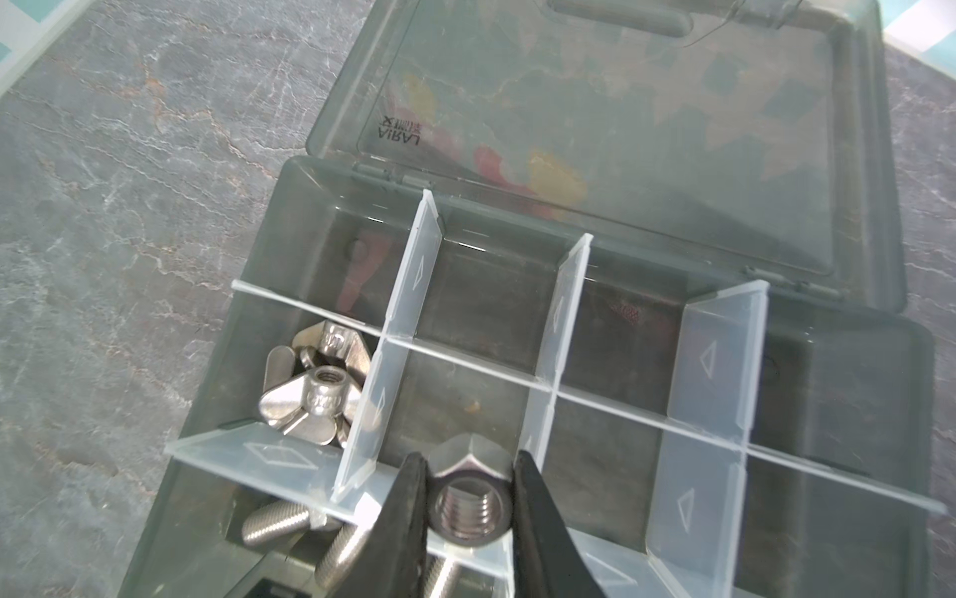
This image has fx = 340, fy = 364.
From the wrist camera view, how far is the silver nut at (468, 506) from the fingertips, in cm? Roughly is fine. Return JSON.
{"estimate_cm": 1}
